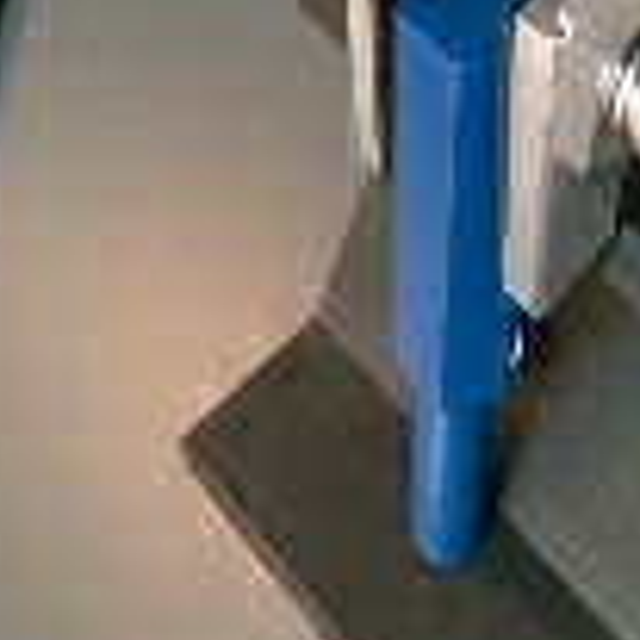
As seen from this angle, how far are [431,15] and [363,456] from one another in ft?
0.334

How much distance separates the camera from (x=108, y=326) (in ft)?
0.958

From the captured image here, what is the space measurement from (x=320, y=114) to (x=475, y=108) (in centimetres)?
12.1

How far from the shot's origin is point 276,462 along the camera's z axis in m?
0.215

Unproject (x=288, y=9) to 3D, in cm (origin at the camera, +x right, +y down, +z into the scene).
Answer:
(-0.7, -5.9, 25.2)

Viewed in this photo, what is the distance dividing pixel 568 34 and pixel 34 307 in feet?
0.775

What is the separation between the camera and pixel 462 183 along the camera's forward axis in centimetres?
13.4

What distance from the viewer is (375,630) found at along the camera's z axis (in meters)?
0.192

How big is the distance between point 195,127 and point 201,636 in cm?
10.4

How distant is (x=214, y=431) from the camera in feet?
0.722

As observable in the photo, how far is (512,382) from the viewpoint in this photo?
0.204 meters

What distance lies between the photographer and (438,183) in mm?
136

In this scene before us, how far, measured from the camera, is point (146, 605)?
0.281m

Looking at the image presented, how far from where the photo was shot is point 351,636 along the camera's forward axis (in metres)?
0.192

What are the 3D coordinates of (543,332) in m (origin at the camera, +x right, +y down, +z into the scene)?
(0.047, 0.002, 0.200)

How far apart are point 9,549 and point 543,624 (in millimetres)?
192

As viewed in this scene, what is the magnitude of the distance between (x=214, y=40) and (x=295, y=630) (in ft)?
0.392

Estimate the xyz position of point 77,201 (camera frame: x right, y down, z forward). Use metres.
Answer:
(-0.071, -0.026, 0.300)
